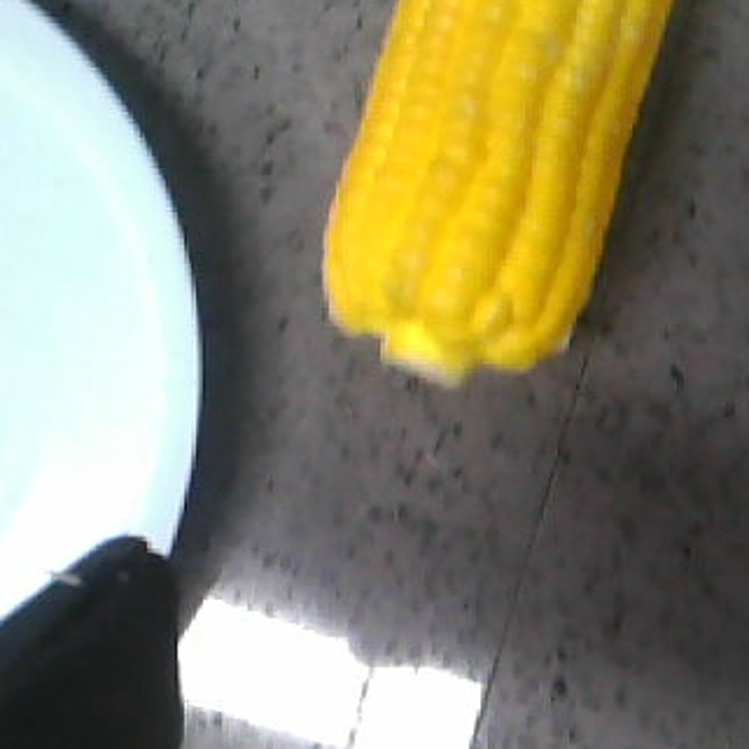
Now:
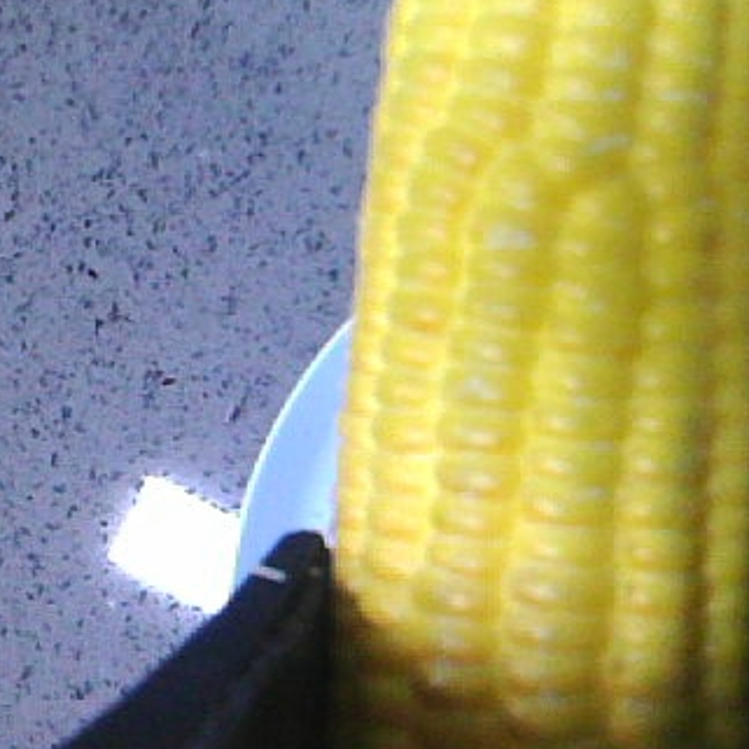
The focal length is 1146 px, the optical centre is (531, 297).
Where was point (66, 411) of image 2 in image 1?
out of view
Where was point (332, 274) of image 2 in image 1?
out of view
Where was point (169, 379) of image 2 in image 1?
out of view
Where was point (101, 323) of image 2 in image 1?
out of view
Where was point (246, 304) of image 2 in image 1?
out of view
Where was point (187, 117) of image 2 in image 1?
out of view
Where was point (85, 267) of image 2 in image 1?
out of view
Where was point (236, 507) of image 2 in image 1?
out of view
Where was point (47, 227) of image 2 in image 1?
out of view
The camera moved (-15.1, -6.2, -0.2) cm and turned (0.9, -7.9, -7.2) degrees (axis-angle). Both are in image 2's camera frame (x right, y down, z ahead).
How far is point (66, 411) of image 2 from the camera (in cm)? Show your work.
Match in image 1: out of view, so can't triangulate
Estimated depth ≈ 27.8 cm
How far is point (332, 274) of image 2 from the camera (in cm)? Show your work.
Match in image 1: out of view, so can't triangulate
Estimated depth ≈ 27.5 cm
